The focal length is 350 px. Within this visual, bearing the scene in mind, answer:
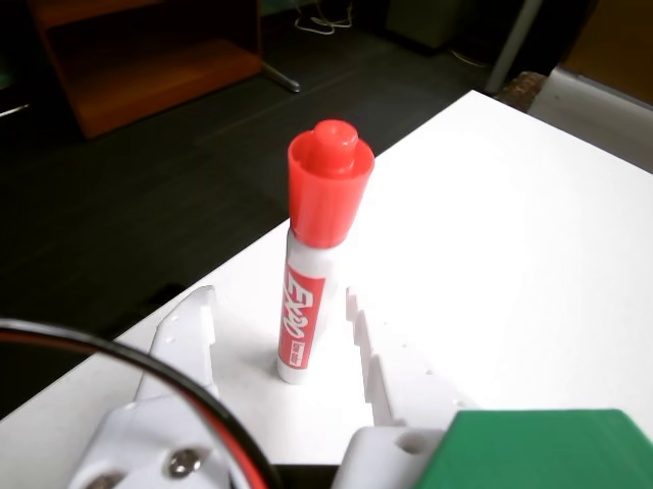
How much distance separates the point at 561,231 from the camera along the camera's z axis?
8.49 inches

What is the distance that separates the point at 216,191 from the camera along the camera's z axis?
1.05 m

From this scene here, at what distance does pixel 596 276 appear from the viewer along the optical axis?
7.75 inches

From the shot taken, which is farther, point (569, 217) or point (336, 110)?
point (336, 110)

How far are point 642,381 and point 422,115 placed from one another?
143.4 centimetres

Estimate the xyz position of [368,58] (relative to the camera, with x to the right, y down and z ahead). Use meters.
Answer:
(0.214, -0.926, 1.723)

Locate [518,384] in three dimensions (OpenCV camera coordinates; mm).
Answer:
(85, 59, 155)

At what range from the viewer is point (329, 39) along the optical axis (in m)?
1.81

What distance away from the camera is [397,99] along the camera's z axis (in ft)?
4.93

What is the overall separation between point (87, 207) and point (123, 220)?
11.5cm

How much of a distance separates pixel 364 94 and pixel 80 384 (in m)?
1.57

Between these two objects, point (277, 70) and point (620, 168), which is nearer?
point (620, 168)

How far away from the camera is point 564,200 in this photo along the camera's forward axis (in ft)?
0.77

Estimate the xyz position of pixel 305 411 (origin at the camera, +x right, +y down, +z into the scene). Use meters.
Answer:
(-0.007, 0.062, 0.136)

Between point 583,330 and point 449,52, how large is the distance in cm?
206.9

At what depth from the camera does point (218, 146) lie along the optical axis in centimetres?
118.7

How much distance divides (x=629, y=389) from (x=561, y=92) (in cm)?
41.8

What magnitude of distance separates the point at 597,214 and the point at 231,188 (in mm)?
967

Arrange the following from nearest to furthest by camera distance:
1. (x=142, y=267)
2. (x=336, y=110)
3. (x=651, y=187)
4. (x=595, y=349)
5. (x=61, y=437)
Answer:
(x=61, y=437)
(x=595, y=349)
(x=651, y=187)
(x=142, y=267)
(x=336, y=110)

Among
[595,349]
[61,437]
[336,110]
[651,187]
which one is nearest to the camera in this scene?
[61,437]

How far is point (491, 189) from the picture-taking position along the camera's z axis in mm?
234

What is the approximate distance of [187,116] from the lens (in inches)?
49.97

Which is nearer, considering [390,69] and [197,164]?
[197,164]
